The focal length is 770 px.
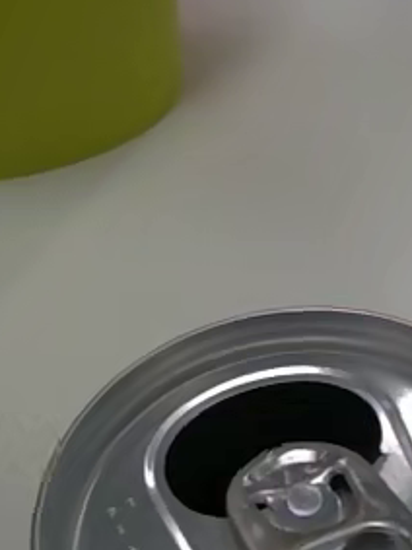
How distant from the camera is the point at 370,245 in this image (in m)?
0.270

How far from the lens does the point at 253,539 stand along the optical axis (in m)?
0.071

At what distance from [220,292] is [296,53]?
0.193m

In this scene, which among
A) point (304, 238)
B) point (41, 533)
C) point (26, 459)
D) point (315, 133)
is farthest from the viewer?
point (315, 133)

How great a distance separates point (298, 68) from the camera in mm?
392

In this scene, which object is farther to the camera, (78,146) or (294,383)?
(78,146)

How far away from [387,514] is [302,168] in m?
0.257

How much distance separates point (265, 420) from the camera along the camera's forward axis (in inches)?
3.46

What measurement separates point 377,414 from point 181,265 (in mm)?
200

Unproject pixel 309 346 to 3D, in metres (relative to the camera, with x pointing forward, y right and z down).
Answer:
(0.089, 0.012, 0.009)

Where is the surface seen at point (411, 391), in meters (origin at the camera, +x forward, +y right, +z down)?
(0.082, 0.023, 0.013)

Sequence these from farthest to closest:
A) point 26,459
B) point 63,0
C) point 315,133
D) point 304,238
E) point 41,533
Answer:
point 315,133
point 63,0
point 304,238
point 26,459
point 41,533

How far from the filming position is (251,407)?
8.7cm

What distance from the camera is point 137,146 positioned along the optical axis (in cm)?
35.0

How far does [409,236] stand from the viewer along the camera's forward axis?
10.72 inches

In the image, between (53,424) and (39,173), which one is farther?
(39,173)

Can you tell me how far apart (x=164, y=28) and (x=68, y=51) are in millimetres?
54

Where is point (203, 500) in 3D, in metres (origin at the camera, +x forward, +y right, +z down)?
(0.081, 0.000, 0.024)

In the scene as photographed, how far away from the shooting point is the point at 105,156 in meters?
0.347

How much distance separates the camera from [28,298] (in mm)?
274

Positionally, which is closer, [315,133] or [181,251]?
[181,251]

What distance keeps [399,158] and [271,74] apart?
103mm
